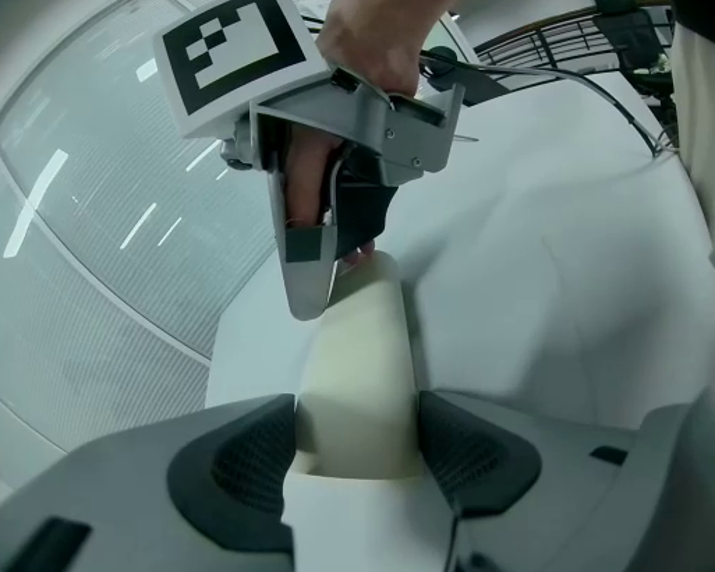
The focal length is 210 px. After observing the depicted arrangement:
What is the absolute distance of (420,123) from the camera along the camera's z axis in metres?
0.102

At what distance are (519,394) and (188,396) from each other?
1233mm

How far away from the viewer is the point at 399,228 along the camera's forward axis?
28.7 centimetres

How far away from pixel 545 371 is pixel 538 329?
0.084ft

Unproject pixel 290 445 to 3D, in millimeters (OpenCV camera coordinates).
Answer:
(-29, 67, 74)

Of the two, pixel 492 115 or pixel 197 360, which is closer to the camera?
pixel 492 115

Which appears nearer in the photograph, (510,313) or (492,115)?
(510,313)

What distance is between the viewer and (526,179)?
0.180 m

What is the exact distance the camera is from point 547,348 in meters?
0.091

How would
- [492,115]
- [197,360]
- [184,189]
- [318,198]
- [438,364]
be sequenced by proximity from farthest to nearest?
[197,360]
[184,189]
[492,115]
[438,364]
[318,198]

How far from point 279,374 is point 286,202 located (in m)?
0.228

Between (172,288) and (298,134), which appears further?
(172,288)

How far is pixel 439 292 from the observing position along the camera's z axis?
16.9 centimetres

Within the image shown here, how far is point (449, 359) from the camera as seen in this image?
127 millimetres

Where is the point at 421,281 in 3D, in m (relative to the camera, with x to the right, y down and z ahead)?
(0.060, -0.005, 0.192)

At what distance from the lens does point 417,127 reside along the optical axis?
4.05 inches

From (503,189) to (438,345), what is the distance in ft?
0.626

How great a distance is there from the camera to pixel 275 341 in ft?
1.038

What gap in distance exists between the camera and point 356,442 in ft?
0.240

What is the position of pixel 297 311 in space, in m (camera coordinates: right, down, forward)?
(-0.039, 0.017, 0.134)

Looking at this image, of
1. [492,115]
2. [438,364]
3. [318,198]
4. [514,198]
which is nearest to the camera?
[318,198]

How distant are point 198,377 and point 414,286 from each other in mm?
1087
